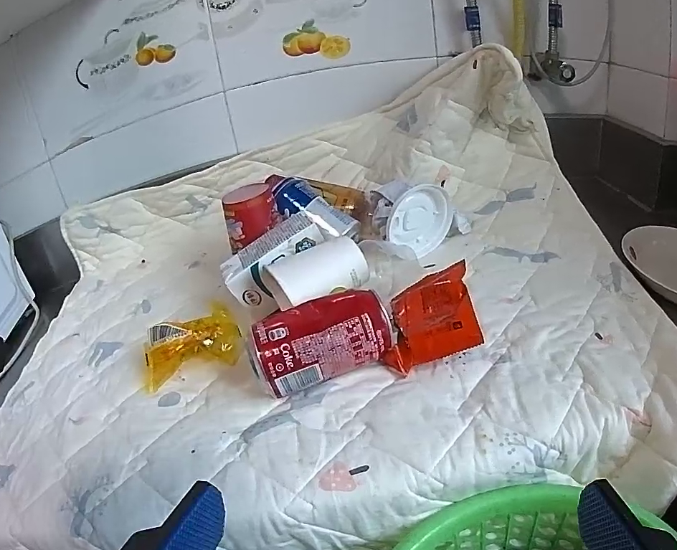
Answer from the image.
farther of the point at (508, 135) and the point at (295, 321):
The point at (508, 135).
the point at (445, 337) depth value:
0.345 m.
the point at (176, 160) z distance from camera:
0.674 m.
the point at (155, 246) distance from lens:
0.682 m.
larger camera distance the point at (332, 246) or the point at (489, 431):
The point at (332, 246).
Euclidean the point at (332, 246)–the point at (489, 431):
0.221 m.
